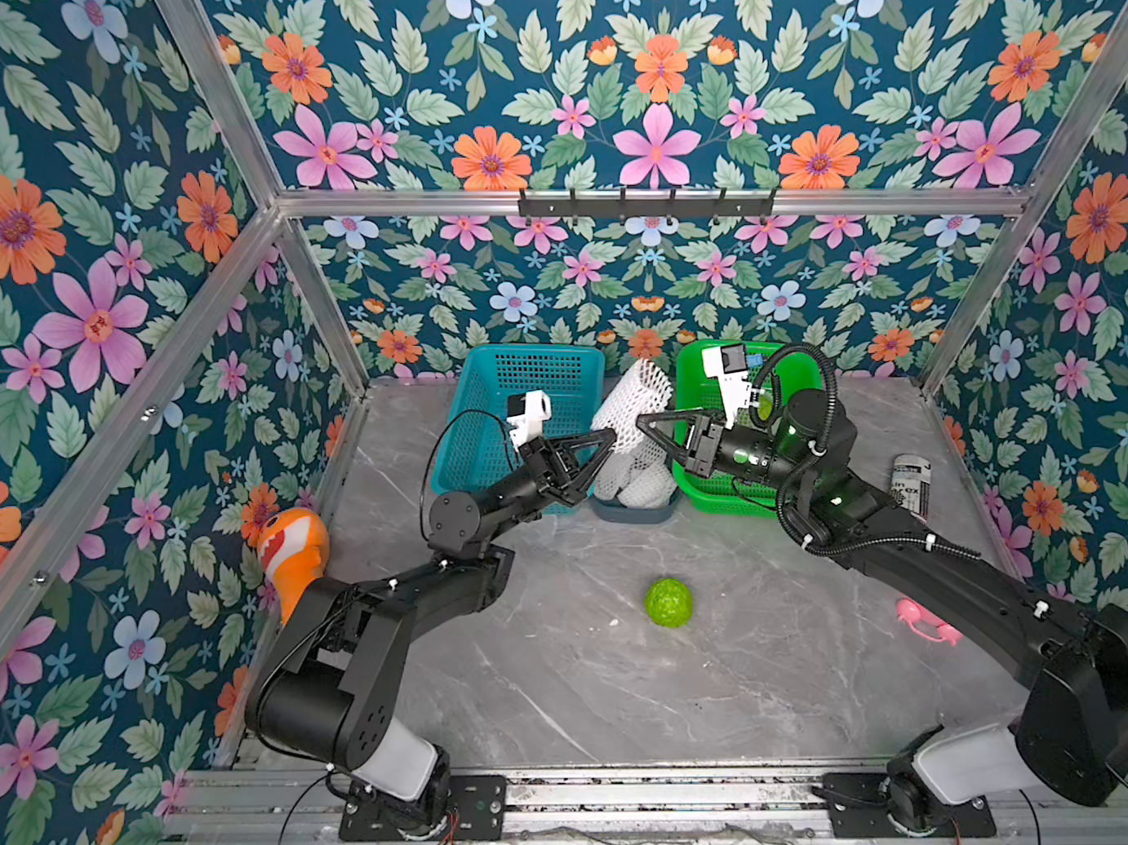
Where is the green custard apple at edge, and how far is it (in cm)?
(670, 603), 87.0 cm
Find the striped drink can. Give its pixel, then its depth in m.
(912, 472), 1.041 m
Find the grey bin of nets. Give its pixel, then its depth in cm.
(611, 512), 102.3 cm
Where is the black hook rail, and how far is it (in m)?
(758, 205), 0.936 m
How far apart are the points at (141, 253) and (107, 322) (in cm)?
10.2
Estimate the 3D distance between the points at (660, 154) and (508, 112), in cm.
23.0
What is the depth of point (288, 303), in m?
1.029
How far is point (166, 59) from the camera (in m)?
0.749
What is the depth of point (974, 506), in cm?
109.3
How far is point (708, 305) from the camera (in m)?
1.129
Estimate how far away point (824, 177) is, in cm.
93.6
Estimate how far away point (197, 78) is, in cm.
79.3
